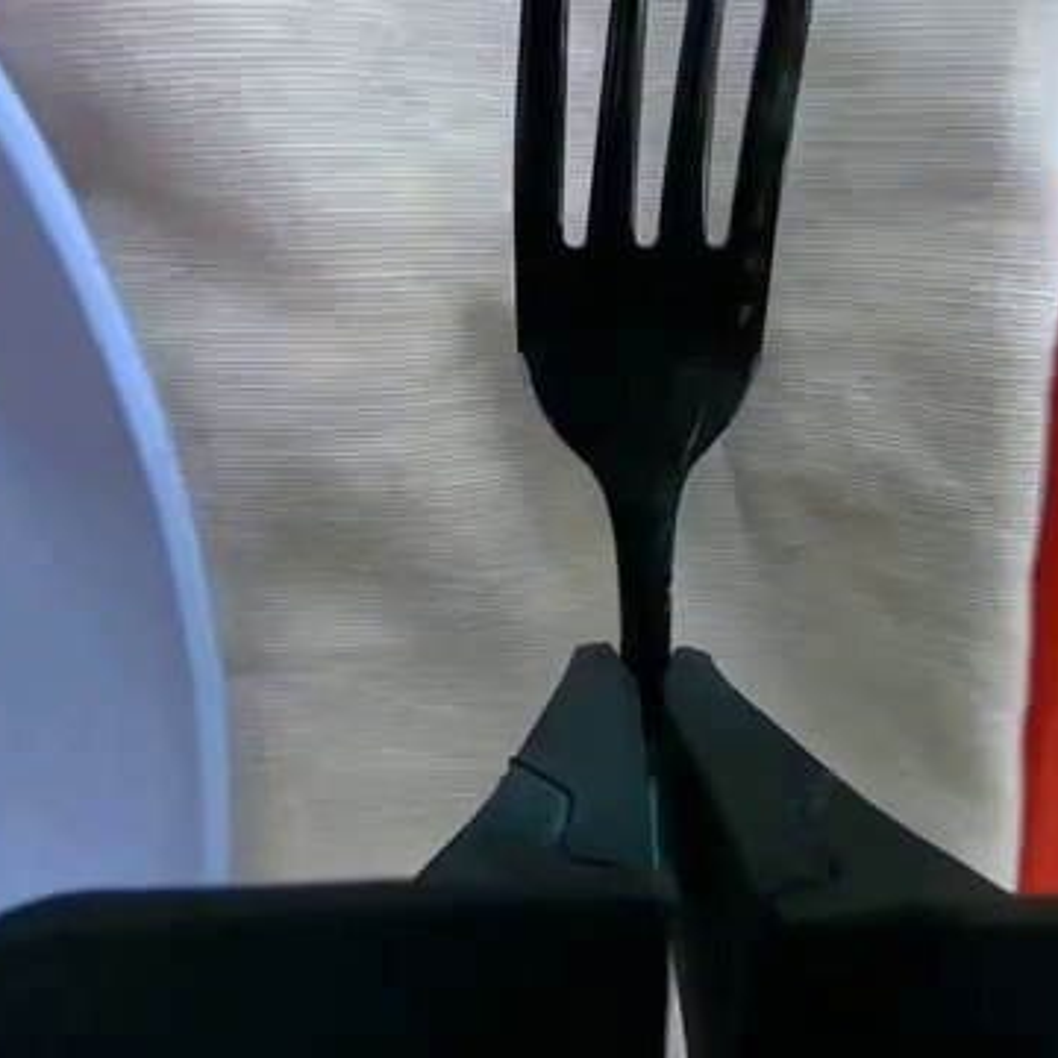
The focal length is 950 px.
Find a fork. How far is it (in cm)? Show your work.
Position in the image: (639, 312)
Endpoints: (522, 349), (754, 362)
Span in pixels = √((754 - 522)² + (362 - 349)²) = 232 px
True span ≈ 2.5 cm
Depth = focal length · true span / span in pixels = 950 · 2.5 / 232 = 10.2 cm
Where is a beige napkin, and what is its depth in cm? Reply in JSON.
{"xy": [280, 130], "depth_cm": 10.7}
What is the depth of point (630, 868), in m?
0.061
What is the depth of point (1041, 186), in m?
0.103
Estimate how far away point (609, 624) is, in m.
0.119
